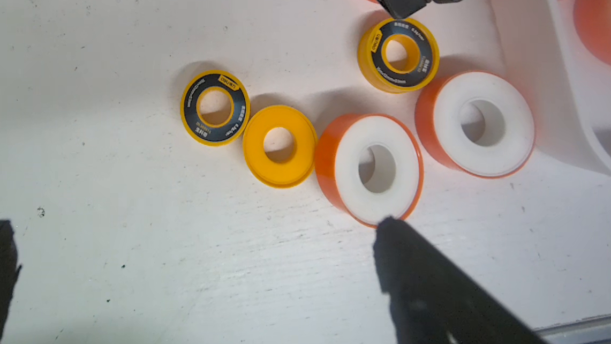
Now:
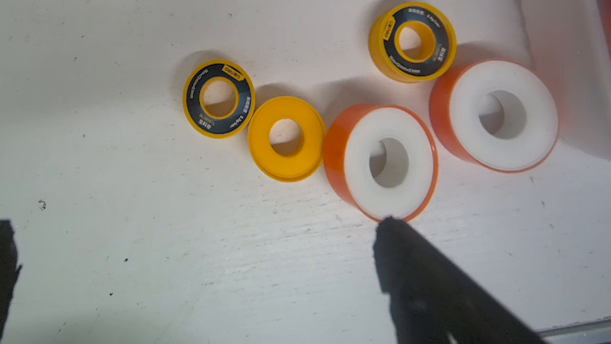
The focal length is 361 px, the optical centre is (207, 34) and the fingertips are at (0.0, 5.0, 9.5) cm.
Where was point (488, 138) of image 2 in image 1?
[470, 145]
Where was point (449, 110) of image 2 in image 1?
[433, 118]
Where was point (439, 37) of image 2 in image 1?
[423, 49]
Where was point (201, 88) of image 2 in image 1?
[197, 97]
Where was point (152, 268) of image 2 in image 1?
[149, 274]
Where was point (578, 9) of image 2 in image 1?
[547, 25]
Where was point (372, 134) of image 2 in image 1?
[361, 141]
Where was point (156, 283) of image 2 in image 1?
[153, 289]
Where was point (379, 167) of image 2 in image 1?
[368, 174]
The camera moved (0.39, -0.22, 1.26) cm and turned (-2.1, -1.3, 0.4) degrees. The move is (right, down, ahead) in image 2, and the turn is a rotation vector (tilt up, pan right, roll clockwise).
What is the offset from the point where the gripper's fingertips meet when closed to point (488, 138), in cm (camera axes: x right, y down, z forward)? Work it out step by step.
Same point in image 1: (470, 145)
Lens distortion: small
Without the rotation = (470, 145) rotated by (2.1, 1.3, -0.4) degrees = (481, 131)
Parallax in x = 481 - 488 = -7 px, too small to triangulate
Estimated depth: about 24.1 cm
Right of the camera: about 18.8 cm
Down from the camera: about 6.5 cm
From the fingertips = (right, down, depth) - fingertips = (18.8, 6.5, 24.1) - (0.0, 5.0, 9.5) = (18.8, 1.5, 14.6) cm
Would closing now pinch that exact spot? no
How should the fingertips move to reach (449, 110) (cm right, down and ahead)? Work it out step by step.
Same point in image 1: (433, 118)
Lens distortion: small
Without the rotation = (433, 118) rotated by (2.1, 1.3, -0.4) degrees = (443, 104)
Parallax in x = 443 - 449 = -6 px, too small to triangulate
Estimated depth: about 24.7 cm
Right of the camera: about 16.6 cm
Down from the camera: about 4.8 cm
From the fingertips = (right, down, depth) - fingertips = (16.6, 4.8, 24.7) - (0.0, 5.0, 9.5) = (16.6, -0.2, 15.2) cm
Would closing now pinch that exact spot? no
